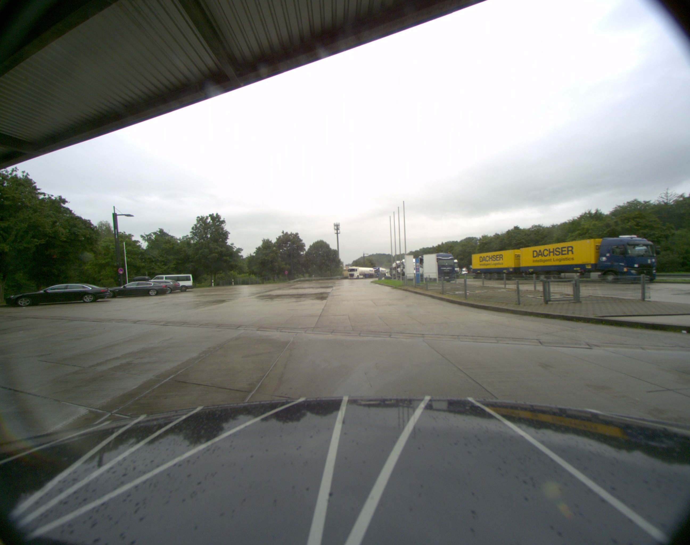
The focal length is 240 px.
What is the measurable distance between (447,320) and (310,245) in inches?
2398

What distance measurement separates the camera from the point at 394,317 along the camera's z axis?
28.7 ft

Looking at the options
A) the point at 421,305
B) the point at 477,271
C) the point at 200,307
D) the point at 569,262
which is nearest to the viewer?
the point at 421,305

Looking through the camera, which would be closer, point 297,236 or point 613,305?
point 613,305

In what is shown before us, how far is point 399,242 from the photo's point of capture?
31.4 m

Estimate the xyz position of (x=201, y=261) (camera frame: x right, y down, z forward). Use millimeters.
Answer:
(-24730, -2276, 41408)

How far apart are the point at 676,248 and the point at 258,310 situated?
5065 centimetres

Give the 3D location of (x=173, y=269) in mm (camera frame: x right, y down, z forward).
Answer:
(-28205, -901, 39505)

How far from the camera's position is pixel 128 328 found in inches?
327

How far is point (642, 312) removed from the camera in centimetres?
751

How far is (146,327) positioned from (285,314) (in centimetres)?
468

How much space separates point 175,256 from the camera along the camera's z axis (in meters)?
40.3

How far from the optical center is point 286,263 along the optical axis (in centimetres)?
5543

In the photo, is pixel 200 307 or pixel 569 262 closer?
pixel 200 307

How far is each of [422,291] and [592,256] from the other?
17.8 m

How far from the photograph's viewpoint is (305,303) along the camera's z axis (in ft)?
44.2

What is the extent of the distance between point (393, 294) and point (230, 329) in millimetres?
12183

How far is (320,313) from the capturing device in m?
9.92

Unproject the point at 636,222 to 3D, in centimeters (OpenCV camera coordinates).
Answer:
(4062, -731, 3387)

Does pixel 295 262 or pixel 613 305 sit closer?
pixel 613 305

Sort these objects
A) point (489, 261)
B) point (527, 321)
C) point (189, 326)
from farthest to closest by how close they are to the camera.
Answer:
1. point (489, 261)
2. point (189, 326)
3. point (527, 321)

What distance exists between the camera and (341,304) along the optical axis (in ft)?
42.1

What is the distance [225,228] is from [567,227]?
58576 mm
